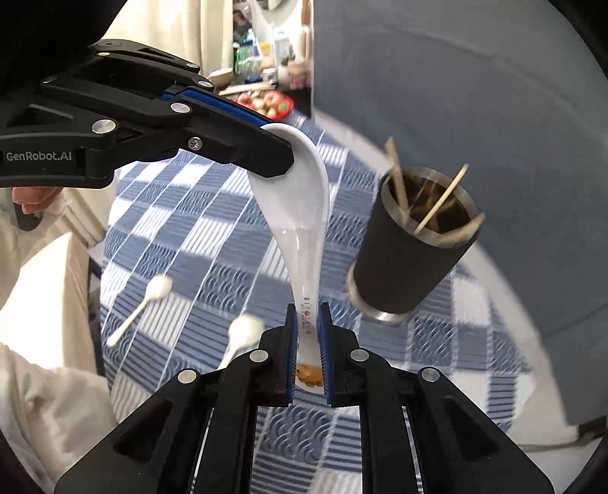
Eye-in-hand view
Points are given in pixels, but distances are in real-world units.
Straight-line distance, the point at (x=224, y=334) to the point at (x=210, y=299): 2 in.
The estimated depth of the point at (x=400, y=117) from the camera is 18 in.
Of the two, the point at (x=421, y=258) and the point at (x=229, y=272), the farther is the point at (x=229, y=272).
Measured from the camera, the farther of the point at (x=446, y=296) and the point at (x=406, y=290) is the point at (x=446, y=296).
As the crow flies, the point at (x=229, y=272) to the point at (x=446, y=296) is 13 in.
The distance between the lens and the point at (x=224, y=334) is 11 in.
